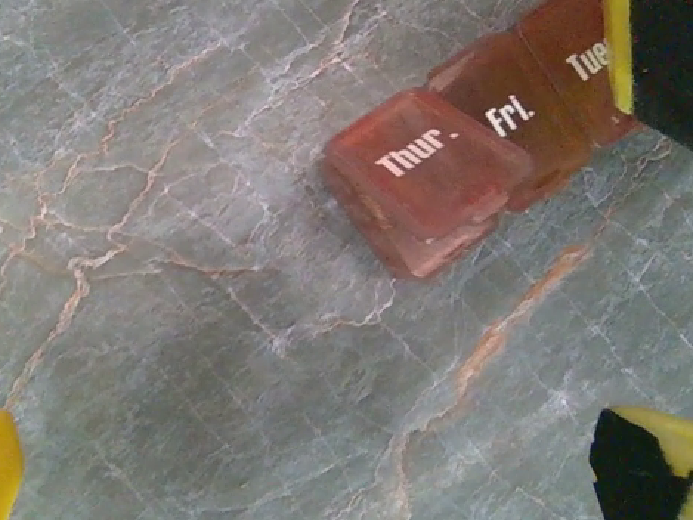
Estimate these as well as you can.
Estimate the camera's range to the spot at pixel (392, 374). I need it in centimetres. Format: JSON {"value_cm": 15.7}
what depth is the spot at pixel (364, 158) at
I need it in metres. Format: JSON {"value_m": 0.131}
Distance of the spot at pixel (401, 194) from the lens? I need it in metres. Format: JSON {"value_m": 0.125}
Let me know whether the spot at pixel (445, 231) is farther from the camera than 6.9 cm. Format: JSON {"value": true}
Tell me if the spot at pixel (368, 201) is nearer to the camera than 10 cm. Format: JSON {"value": false}
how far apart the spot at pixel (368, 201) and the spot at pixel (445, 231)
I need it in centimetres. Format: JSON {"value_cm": 1.9}
